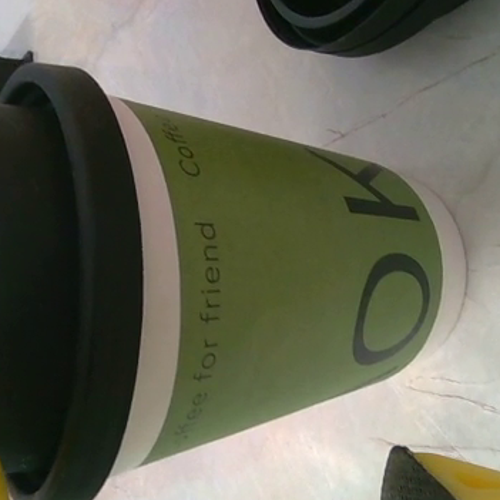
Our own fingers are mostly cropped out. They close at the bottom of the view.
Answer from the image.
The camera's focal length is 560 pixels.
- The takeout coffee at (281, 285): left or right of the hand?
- The takeout coffee at (281, 285)? right.
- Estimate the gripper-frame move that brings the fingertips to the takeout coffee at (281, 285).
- Shift 1.6 cm right, 2.4 cm up and 2.5 cm forward.
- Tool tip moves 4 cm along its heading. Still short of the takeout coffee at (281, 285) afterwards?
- Nope
